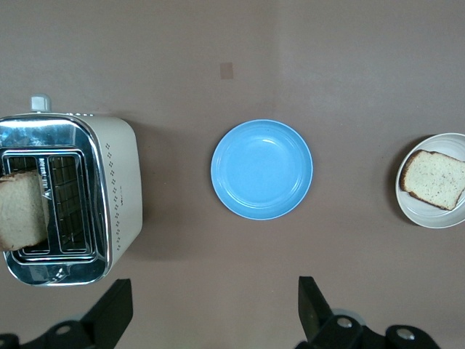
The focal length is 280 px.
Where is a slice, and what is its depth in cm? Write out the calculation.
Position in the image: (431, 176)
Endpoints: (424, 201), (443, 154)
Apparent span = √((443 - 424)² + (201 - 154)²) = 51 px
Physical span ≈ 10.1 cm
Depth = focal length · physical span / apparent span = 280 · 10.1 / 51 = 55.5 cm
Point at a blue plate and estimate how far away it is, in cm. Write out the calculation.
Position in the image: (262, 165)
Endpoints: (211, 169), (312, 169)
Apparent span = 312 - 211 = 101 px
Physical span ≈ 19.9 cm
Depth = focal length · physical span / apparent span = 280 · 19.9 / 101 = 55.2 cm
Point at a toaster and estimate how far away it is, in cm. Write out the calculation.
Position in the image: (83, 154)
Endpoints: (67, 113), (75, 284)
Apparent span = √((75 - 67)² + (284 - 113)²) = 171 px
Physical span ≈ 24.5 cm
Depth = focal length · physical span / apparent span = 280 · 24.5 / 171 = 40.1 cm
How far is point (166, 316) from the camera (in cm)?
62.9
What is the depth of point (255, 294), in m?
0.625
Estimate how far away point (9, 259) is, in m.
0.397
